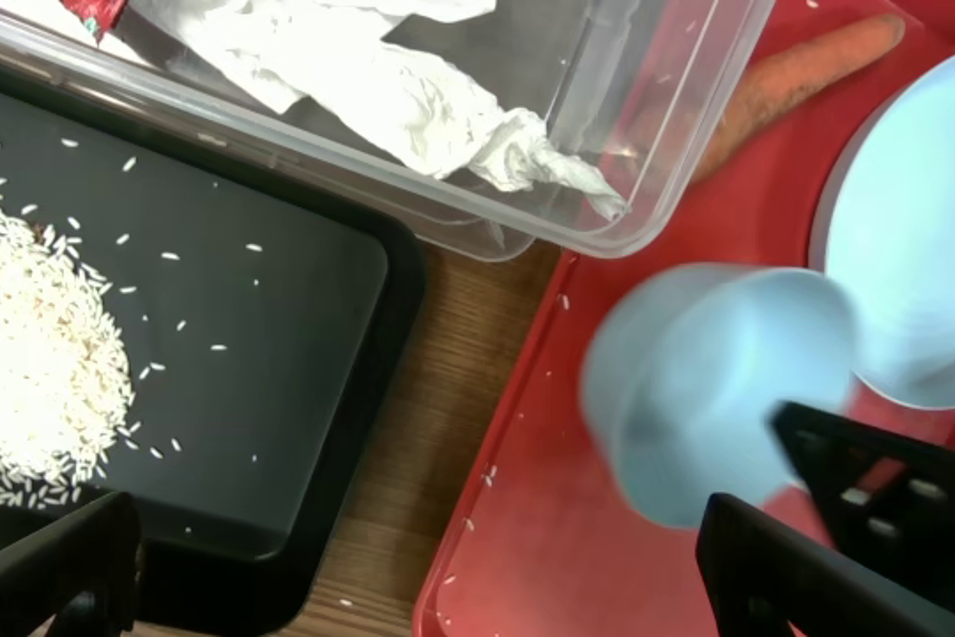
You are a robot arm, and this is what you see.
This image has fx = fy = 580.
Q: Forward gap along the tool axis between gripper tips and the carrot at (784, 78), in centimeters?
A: 19.4 cm.
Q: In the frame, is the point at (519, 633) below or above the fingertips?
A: Below.
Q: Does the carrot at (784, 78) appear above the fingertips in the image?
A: Yes.
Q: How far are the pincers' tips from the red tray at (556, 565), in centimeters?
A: 24.2 cm.
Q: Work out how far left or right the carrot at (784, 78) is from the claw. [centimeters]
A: Right 15.4 cm.
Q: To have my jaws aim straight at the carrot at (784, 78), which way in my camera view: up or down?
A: Up.
